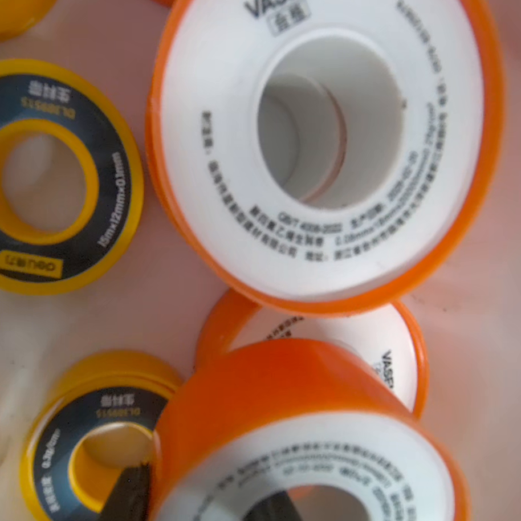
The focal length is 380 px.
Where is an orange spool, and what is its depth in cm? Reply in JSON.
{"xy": [326, 110], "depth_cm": 9.4}
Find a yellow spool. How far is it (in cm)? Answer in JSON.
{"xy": [114, 390], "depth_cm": 11.8}
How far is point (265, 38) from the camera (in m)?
0.07
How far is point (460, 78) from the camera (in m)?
0.07
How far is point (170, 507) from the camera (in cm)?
7.1
